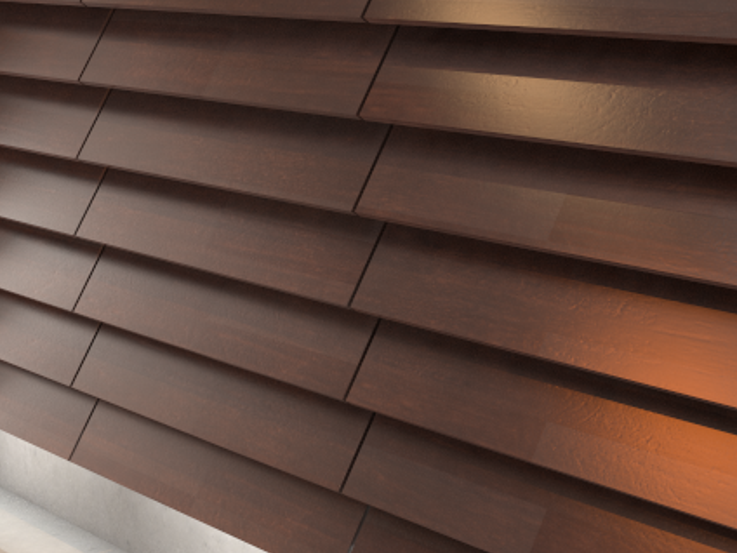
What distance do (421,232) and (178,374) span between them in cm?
85

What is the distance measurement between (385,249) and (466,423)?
0.40m

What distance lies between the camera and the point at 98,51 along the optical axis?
3.68 meters

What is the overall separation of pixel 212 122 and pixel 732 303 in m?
1.36

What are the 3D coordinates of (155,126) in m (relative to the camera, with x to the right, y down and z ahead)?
(-0.50, -0.35, 3.57)

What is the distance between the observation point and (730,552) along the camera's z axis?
2.55 m

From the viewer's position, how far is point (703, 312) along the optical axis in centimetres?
255

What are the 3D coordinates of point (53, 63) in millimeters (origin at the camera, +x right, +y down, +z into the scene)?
(-787, -530, 3789)

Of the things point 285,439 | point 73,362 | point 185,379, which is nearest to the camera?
point 285,439

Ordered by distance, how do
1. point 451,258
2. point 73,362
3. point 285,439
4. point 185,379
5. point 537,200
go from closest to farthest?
1. point 537,200
2. point 451,258
3. point 285,439
4. point 185,379
5. point 73,362

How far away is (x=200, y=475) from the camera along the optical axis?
11.6 ft

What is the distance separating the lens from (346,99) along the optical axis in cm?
303

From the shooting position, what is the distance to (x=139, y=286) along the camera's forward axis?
3657 millimetres

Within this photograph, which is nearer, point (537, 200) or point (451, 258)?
point (537, 200)

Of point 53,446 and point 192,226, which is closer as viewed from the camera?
point 192,226

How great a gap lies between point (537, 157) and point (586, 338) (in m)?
0.35

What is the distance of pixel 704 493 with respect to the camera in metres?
2.52

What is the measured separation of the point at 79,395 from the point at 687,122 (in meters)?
1.99

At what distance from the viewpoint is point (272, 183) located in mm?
3213

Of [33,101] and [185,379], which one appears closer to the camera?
[185,379]

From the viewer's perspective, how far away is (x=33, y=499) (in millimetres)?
4333

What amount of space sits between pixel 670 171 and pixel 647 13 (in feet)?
0.88

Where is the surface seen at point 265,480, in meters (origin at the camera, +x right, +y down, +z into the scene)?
(-0.23, 0.45, 3.40)
